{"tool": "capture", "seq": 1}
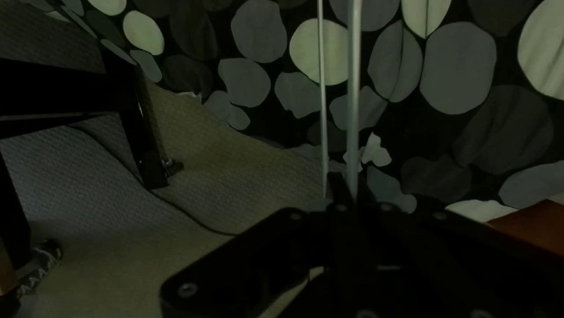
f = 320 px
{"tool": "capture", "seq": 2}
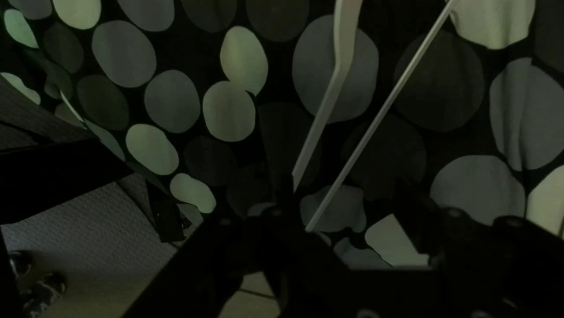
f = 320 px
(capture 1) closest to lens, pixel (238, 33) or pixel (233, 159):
pixel (238, 33)
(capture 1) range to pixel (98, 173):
119.2 centimeters
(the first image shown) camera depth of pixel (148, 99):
113.6 centimeters
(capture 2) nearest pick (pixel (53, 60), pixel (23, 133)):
pixel (53, 60)
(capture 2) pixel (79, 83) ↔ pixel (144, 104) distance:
6.2 centimeters
